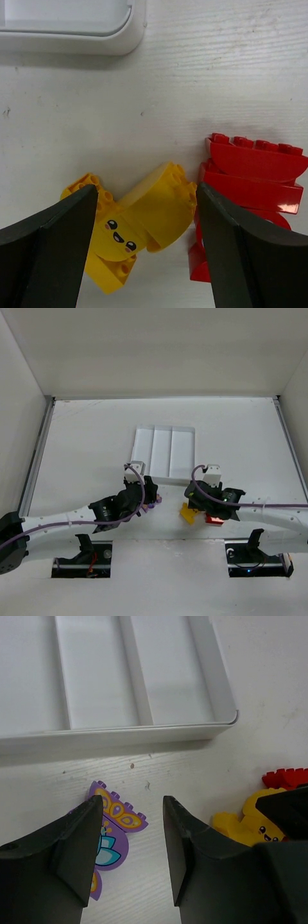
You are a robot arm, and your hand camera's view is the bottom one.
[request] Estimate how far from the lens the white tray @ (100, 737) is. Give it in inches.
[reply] I'd estimate 9.1 in.
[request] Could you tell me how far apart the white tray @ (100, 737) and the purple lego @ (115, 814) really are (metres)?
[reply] Around 0.072 m.
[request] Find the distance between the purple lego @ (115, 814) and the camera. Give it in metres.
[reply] Approximately 0.219 m.
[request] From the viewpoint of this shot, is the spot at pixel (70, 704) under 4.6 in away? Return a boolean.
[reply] False
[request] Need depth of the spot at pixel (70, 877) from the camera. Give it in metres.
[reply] I'd say 0.087 m.
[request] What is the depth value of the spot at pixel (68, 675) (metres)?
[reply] Looks like 0.263 m.
